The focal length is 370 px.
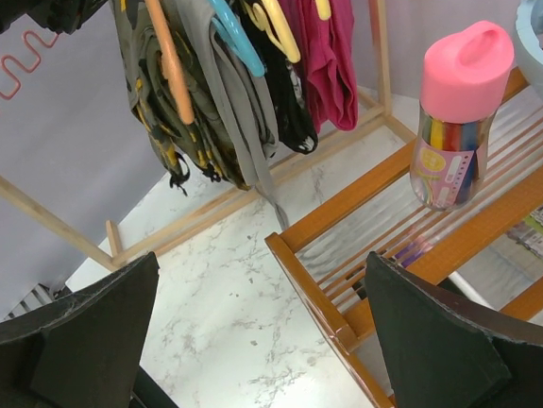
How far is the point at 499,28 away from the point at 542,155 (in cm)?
15.2

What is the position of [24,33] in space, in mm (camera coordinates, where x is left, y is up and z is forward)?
(392, 270, 578)

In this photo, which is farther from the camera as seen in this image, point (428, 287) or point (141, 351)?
point (141, 351)

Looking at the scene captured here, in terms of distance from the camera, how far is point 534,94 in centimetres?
31.9

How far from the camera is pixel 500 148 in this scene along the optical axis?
297 millimetres

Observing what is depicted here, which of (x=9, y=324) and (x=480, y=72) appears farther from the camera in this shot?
(x=480, y=72)

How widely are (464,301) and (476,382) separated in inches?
1.07

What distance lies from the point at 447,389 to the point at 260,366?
498 millimetres

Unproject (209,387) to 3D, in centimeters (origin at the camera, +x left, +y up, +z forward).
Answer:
(9.3, -27.5, 54.1)

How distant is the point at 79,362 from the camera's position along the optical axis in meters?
0.09

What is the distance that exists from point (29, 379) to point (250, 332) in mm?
530

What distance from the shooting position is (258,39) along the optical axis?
41.4cm

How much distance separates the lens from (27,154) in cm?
65.3

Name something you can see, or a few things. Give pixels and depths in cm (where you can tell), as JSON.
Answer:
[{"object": "orange hanger", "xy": [167, 62]}, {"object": "trousers", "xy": [167, 127], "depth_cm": 45.2}, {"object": "pink-capped pen jar", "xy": [460, 110], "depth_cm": 19.7}]

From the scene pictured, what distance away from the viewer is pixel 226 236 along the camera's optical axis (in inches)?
27.16

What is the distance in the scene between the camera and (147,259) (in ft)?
0.46

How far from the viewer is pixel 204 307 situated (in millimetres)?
620

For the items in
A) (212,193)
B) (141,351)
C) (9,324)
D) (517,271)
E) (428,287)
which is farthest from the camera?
(212,193)
